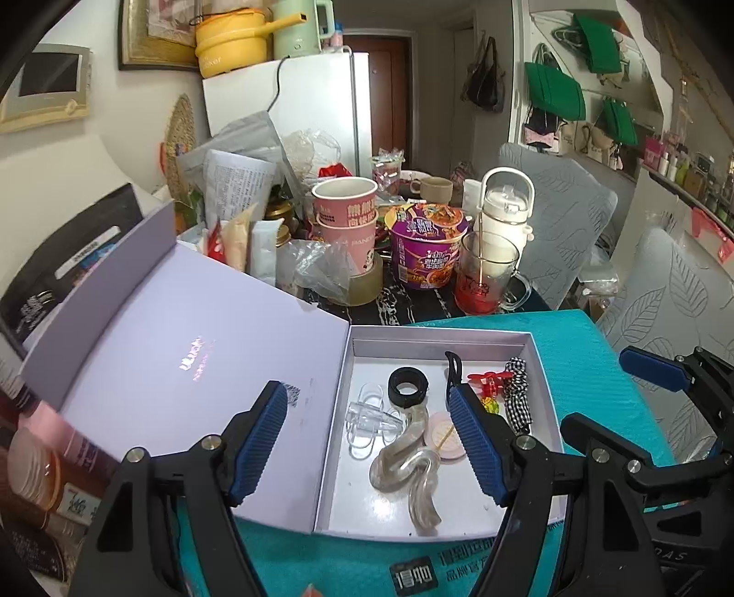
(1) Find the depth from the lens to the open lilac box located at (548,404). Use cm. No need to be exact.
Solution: about 24 centimeters
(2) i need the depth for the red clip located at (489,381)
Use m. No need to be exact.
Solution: about 0.29 meters
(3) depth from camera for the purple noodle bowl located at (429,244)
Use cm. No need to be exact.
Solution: about 39 centimeters
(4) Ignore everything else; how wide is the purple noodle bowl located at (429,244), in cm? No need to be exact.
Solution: about 11 centimeters
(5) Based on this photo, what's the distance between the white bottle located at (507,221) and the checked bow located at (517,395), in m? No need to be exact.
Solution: about 0.27 meters
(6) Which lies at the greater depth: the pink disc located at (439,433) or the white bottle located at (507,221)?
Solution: the white bottle
